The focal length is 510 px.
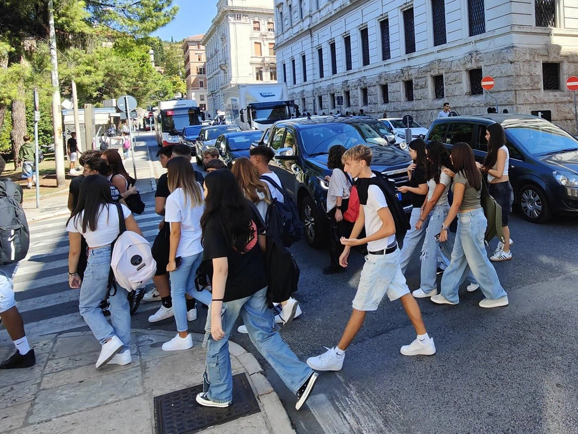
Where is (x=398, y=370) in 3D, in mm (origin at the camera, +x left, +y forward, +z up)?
(-887, 4208, -1254)

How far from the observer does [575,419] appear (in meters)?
3.41

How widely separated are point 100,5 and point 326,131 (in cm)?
1380

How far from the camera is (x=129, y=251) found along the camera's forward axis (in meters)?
4.28

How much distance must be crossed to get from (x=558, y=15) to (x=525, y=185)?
18549mm

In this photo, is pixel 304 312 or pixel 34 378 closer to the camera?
pixel 34 378

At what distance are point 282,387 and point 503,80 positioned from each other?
21.9 m

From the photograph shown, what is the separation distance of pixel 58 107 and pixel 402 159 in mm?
15866

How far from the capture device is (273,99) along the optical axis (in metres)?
26.6

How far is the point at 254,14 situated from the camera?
78704 mm

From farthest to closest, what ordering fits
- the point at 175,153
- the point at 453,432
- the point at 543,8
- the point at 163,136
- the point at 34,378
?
the point at 163,136
the point at 543,8
the point at 175,153
the point at 34,378
the point at 453,432

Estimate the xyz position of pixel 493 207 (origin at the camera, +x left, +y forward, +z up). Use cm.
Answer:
(-216, 553, 10)

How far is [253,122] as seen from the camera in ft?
84.1

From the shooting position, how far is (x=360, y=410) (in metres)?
3.70

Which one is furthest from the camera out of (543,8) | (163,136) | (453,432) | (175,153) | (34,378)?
(163,136)

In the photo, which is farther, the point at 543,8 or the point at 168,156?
the point at 543,8

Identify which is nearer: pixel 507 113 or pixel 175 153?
pixel 175 153

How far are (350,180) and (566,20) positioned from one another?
22454 mm

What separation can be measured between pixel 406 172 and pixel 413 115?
2231cm

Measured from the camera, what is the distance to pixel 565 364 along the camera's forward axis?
13.5ft

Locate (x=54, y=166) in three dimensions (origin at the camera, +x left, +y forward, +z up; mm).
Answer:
(12402, 26319, 2691)

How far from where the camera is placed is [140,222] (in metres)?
11.4

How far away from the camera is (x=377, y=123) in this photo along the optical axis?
9.92 metres
